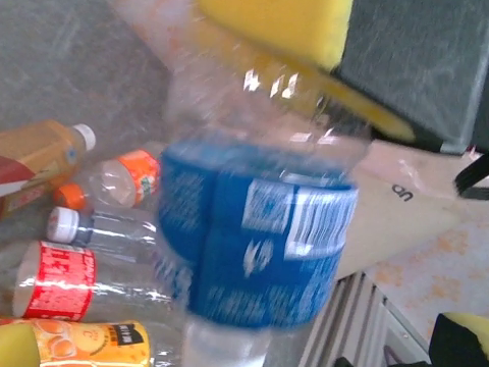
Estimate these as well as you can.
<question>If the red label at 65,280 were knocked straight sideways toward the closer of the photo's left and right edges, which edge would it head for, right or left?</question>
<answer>left</answer>
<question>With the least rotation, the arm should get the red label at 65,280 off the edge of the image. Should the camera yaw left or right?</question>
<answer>right</answer>
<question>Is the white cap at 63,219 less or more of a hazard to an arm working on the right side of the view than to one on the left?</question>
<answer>less</answer>
